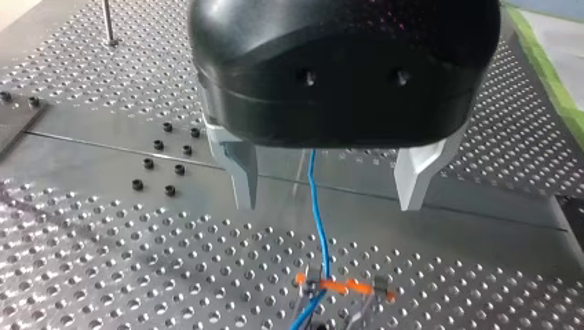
(1) camera to pixel (x=59, y=51) distance pls
Tell me briefly.
Solution: It's 53.3 cm away.
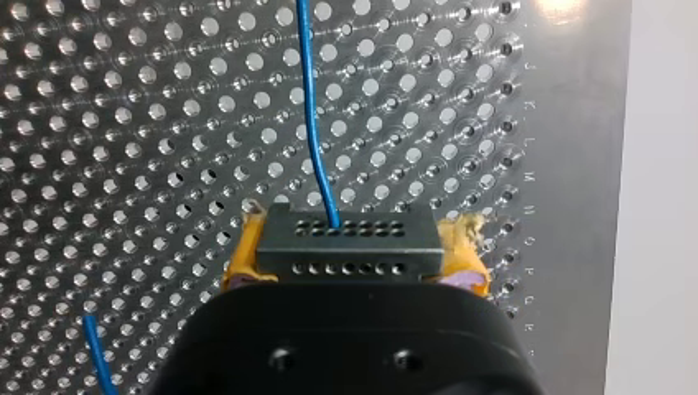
(2) camera to pixel (x=229, y=255) distance pls
Tell me briefly.
Solution: It's 30.9 cm away.
